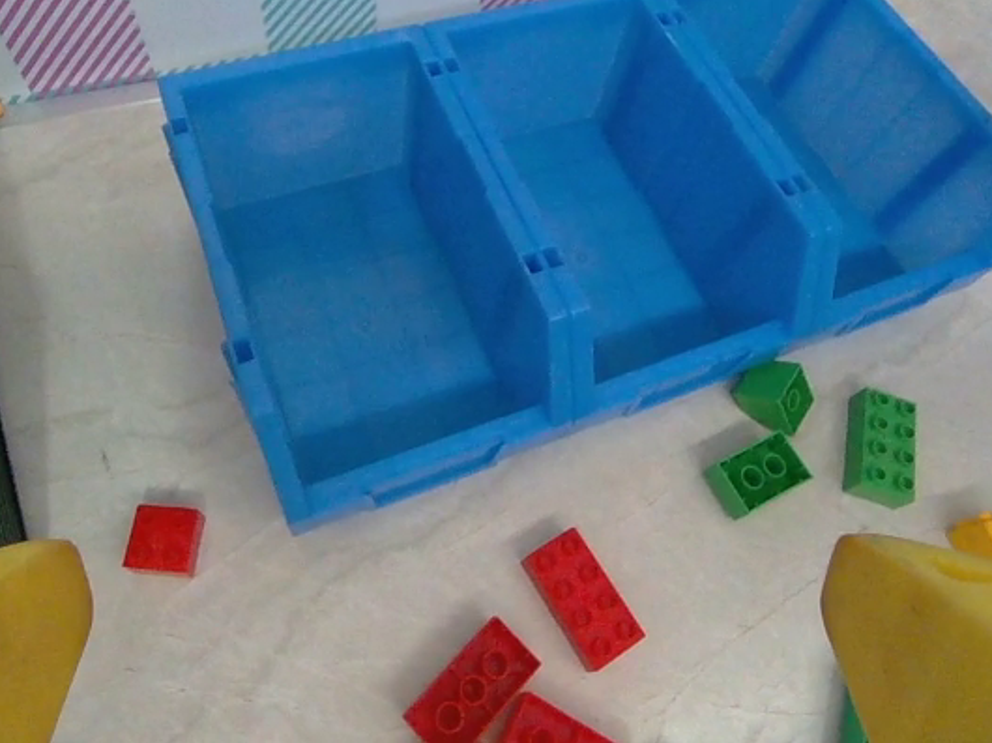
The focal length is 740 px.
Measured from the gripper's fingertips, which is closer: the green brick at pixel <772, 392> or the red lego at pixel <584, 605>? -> red lego
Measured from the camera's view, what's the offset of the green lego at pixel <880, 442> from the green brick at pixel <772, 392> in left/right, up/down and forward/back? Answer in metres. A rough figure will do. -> right 0.06 / down 0.03 / back 0.00
